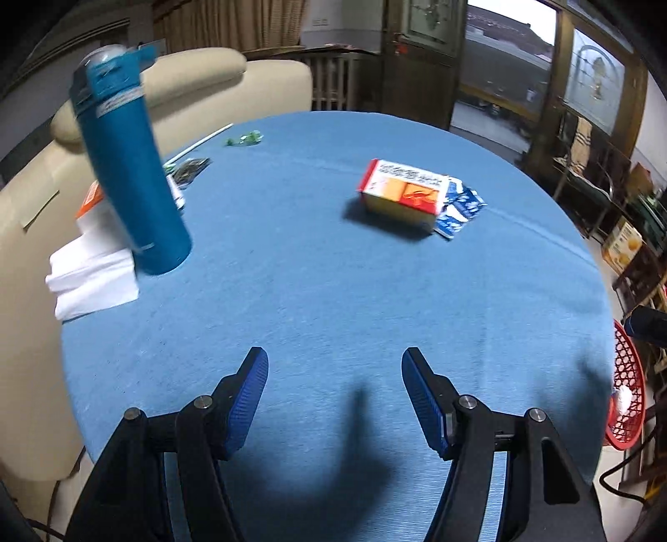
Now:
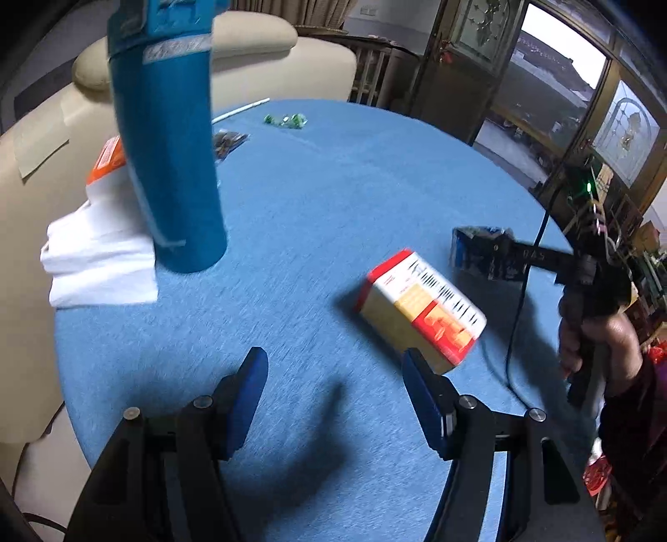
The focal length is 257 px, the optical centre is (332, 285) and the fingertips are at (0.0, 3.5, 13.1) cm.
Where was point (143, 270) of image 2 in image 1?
[125, 274]
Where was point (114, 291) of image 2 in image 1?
[105, 296]
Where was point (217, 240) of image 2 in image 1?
[181, 241]
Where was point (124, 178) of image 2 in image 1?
[106, 208]
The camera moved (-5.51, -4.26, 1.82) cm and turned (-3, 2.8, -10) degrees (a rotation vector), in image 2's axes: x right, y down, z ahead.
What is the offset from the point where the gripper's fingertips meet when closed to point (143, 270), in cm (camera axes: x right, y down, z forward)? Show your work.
Match in image 1: (125, 274)
Lens distortion: too large to triangulate
Estimated depth ≈ 15.6 cm
Right of the camera ≈ -14.3 cm
Down from the camera ≈ -1.2 cm
From the fingertips = (right, down, depth) − fingertips = (-14.3, -1.2, 15.6) − (0.0, 3.5, 13.1) = (-14.3, -4.7, 2.5) cm
Would the fingertips close on that exact spot? no
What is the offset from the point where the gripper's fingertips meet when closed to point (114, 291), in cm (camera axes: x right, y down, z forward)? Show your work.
Match in image 1: (105, 296)
Lens distortion: too large to triangulate
Estimated depth ≈ 15.0 cm
Right of the camera ≈ -17.4 cm
Down from the camera ≈ 0.5 cm
From the fingertips = (right, down, depth) − fingertips = (-17.4, 0.5, 15.0) − (0.0, 3.5, 13.1) = (-17.4, -3.0, 1.9) cm
Would the fingertips close on that exact spot? no
